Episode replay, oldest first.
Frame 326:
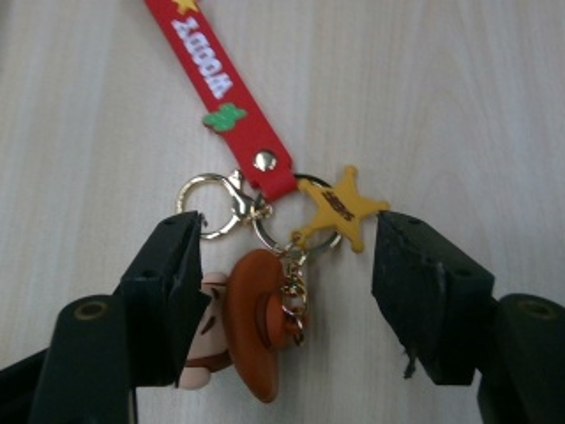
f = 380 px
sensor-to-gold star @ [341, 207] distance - 125 mm
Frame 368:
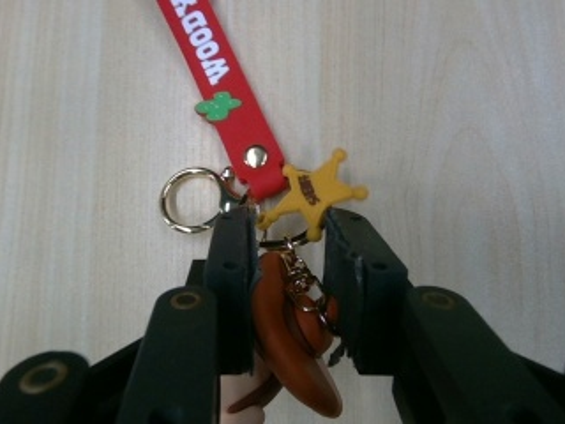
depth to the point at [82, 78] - 135 mm
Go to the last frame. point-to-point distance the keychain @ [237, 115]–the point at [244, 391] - 82 mm
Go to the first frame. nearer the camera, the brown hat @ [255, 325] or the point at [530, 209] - the brown hat @ [255, 325]
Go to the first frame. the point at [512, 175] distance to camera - 132 mm
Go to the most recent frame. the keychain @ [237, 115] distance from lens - 125 mm
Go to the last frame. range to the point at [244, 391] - 90 mm
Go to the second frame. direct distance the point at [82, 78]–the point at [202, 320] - 114 mm
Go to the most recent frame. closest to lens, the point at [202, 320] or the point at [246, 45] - the point at [202, 320]
